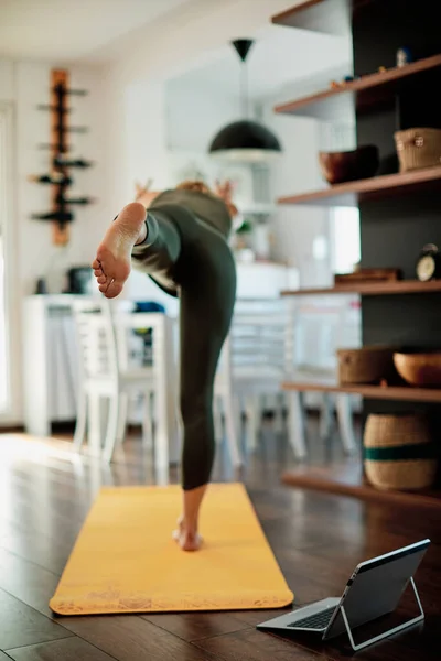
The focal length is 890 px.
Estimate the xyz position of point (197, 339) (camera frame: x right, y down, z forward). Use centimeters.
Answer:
(-7, 3, 269)

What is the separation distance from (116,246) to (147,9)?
406cm

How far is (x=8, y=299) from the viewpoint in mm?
6426

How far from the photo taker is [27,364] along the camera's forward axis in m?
6.35

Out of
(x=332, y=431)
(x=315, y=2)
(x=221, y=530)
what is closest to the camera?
(x=221, y=530)

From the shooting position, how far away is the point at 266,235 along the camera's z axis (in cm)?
783

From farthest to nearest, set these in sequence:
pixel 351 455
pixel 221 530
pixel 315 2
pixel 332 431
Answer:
pixel 332 431 → pixel 351 455 → pixel 315 2 → pixel 221 530

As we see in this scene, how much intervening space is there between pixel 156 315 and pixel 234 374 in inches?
20.9

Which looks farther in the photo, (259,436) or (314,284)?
(314,284)

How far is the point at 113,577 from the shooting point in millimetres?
2492

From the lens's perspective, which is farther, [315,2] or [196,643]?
[315,2]

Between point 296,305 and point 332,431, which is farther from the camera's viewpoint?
point 332,431

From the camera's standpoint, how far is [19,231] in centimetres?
645

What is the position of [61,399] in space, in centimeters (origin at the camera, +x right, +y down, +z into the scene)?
(-109, 47, 612)

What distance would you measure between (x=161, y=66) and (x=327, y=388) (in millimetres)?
3131

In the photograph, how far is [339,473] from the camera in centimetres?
406

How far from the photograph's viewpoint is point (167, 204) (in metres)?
2.65

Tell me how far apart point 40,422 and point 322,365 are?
200cm

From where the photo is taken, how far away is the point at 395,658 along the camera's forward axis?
190 centimetres

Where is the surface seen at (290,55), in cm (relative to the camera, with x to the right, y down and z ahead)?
(53, -207, 671)

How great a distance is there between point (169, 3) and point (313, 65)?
179 centimetres

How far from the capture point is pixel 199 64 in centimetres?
598

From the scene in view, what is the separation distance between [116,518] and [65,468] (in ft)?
4.57
